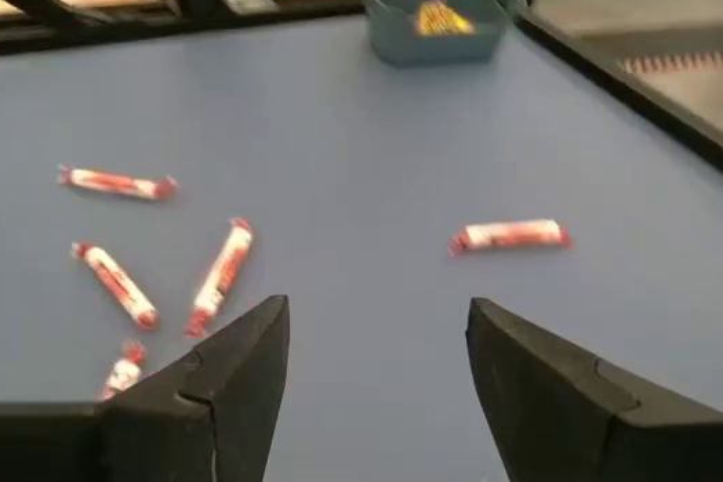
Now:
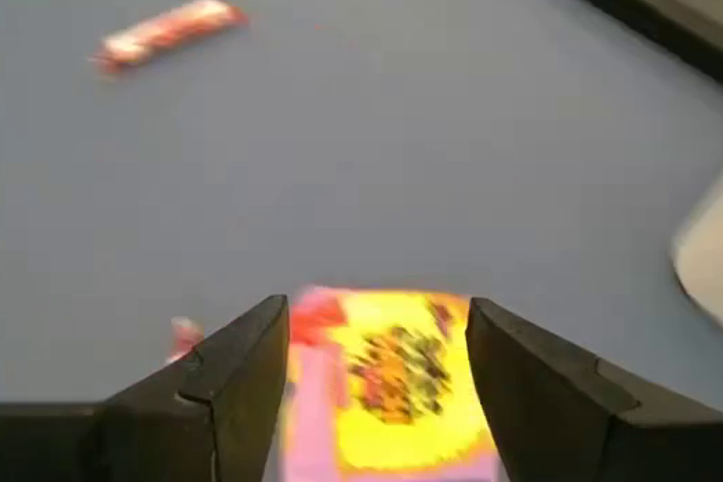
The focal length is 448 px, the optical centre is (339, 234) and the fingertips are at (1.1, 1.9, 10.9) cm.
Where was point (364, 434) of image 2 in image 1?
out of view
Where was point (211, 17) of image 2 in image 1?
[546, 234]
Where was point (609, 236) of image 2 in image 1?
out of view
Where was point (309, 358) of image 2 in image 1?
out of view
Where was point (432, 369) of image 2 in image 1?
out of view
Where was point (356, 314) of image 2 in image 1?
out of view
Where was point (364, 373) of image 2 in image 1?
out of view
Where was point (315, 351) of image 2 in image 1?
out of view
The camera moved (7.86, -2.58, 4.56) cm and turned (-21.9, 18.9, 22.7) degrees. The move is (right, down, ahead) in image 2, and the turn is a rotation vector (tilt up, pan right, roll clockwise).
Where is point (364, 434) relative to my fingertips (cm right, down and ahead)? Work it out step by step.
Match in image 1: out of view, so can't triangulate
Estimated depth ≈ 17.1 cm
Right of the camera = (x - centre x) × depth / focal length = (364 - 339) × 17.1 / 448 = 1.0 cm
Down from the camera = (y - centre y) × depth / focal length = (434 - 234) × 17.1 / 448 = 7.6 cm
Offset = (right, down, depth) - fingertips = (1.0, 7.6, 17.1) - (1.1, 1.9, 10.9) = (-0.1, 5.7, 6.2) cm
Would the fingertips close on that exact spot? no
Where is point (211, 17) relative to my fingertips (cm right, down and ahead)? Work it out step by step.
Match in image 1: (546, 234)
Lens distortion: small
Without the rotation = (546, 234) rotated by (21.9, -18.9, -22.7) degrees = (349, 10)
Shift in x = 349 - 211 = 138 px
Pixels from centre = 349 - 339 = 10 px
Depth = (focal length × move right - pixels from centre × move ahead) / shift = (448 × 7.86 - 10 × 4.56) / 138 = (3521.28 - 45.6) / 138 = 3475.68 / 138 = 25.2 cm
Right of the camera = (x - centre x) × depth / focal length = (211 - 339) × 25.2 / 448 = -7.2 cm
Down from the camera = (y - centre y) × depth / focal length = (17 - 234) × 25.2 / 448 = -12.2 cm
Offset = (right, down, depth) - fingertips = (-7.2, -12.2, 25.2) - (1.1, 1.9, 10.9) = (-8.3, -14.1, 14.3) cm
Would the fingertips close on that exact spot? no
